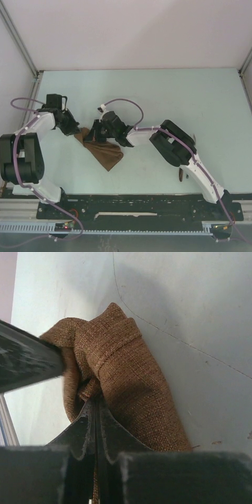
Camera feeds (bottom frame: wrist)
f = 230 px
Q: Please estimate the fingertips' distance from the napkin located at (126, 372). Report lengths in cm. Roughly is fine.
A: 5
